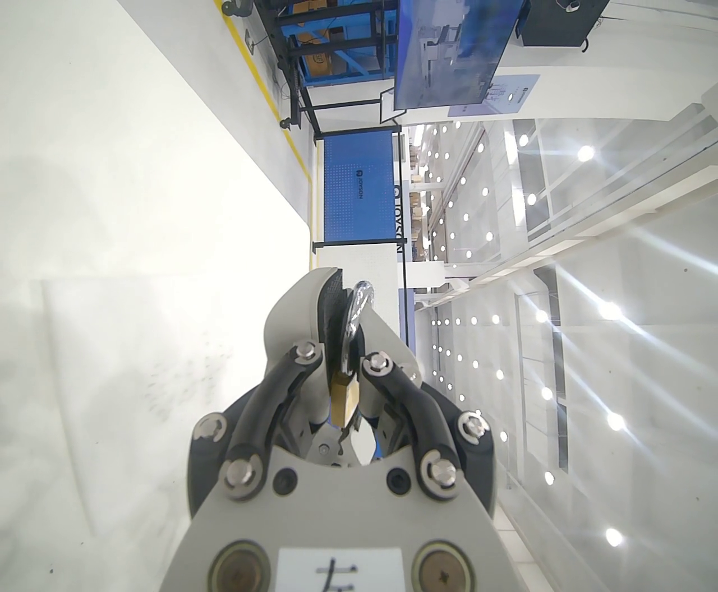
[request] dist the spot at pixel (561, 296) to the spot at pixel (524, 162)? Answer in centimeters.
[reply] From the spot at pixel (561, 296) to the spot at pixel (524, 162) it is 261.4 centimeters.
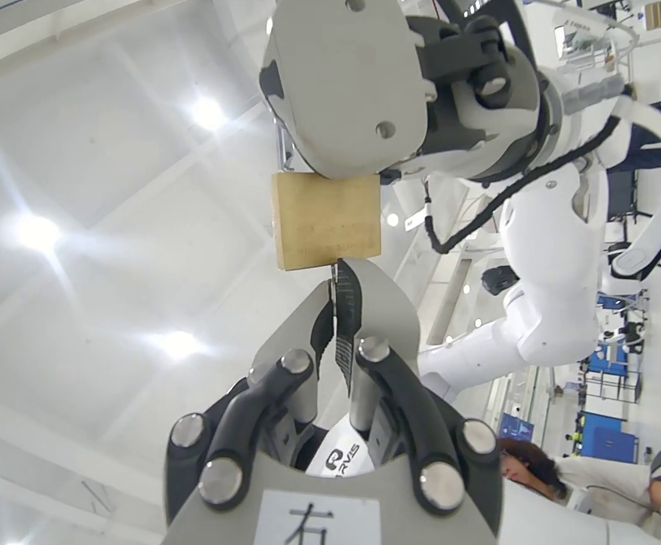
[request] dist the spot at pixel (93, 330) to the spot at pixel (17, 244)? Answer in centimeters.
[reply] From the spot at pixel (93, 330) to the spot at pixel (17, 244) it is 121.2 centimeters.
